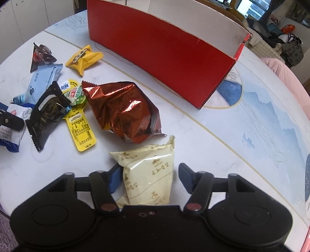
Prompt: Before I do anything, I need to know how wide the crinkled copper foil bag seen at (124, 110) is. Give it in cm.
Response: 5.8

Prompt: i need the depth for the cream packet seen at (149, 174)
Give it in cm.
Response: 11.7

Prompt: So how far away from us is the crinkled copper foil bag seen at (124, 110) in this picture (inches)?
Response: 5.0

